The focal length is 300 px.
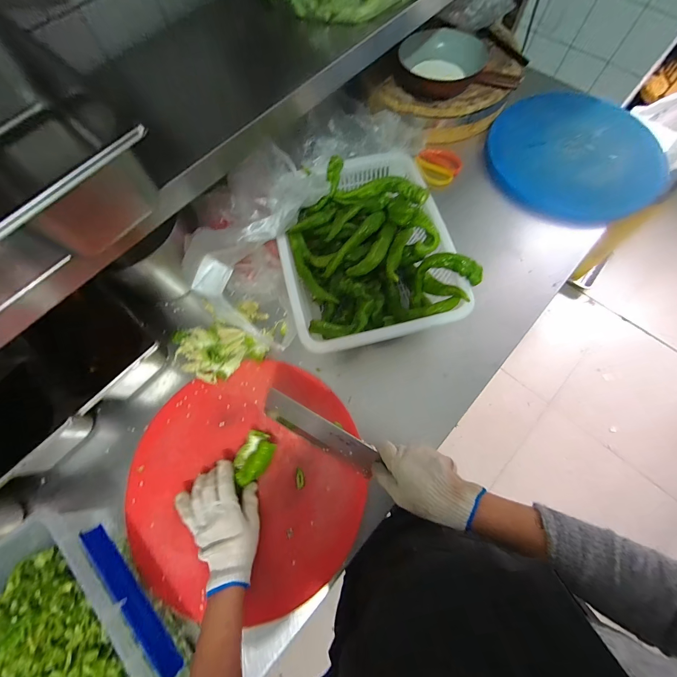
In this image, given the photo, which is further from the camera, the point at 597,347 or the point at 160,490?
the point at 597,347

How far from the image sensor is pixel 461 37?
2.136 feet

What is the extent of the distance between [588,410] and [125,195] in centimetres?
162.1

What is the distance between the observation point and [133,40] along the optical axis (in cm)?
48.2

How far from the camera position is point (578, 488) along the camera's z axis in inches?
44.37

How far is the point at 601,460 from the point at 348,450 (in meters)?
1.276

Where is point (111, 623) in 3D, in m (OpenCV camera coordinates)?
(-0.288, 0.360, 0.378)

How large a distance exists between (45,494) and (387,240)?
77.5 centimetres

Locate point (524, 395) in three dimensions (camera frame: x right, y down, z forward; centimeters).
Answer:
(78.2, 24.1, 125.6)

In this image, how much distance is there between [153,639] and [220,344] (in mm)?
438

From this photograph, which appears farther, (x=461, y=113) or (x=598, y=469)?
(x=598, y=469)

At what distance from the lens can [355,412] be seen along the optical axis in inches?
22.21

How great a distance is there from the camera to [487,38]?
0.667 m

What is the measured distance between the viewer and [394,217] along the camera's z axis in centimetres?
59.6

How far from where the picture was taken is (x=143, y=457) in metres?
0.534

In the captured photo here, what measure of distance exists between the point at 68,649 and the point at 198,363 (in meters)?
0.429

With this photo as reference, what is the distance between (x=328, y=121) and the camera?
2.051 feet

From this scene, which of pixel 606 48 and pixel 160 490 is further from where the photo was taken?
pixel 606 48

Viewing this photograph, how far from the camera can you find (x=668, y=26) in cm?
72.5

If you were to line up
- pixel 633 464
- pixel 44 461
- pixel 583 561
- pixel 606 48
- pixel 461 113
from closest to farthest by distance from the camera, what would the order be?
pixel 583 561
pixel 44 461
pixel 461 113
pixel 606 48
pixel 633 464

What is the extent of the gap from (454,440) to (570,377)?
0.580 meters

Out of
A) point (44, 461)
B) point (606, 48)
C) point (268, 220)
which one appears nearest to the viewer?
point (268, 220)

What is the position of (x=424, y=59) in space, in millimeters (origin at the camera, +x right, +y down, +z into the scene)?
(192, -622, 668)
